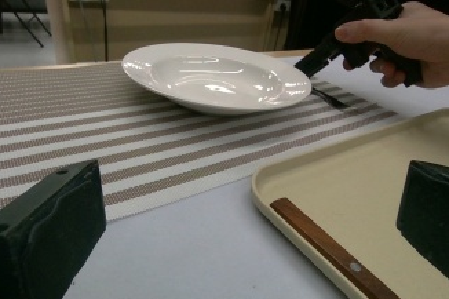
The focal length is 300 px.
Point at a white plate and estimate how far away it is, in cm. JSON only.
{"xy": [216, 73], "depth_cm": 40.5}
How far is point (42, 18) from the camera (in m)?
3.187
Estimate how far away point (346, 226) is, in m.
0.203
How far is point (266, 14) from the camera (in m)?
1.896
